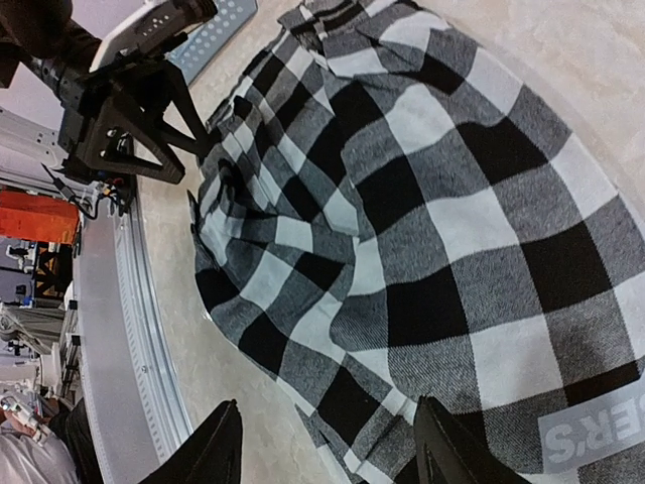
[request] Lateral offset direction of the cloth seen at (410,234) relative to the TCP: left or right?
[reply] right
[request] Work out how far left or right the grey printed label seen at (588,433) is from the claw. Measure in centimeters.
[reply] For the grey printed label seen at (588,433): 11.3 centimeters to the right.
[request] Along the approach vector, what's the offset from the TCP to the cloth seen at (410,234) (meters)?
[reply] Around 0.104 meters to go.
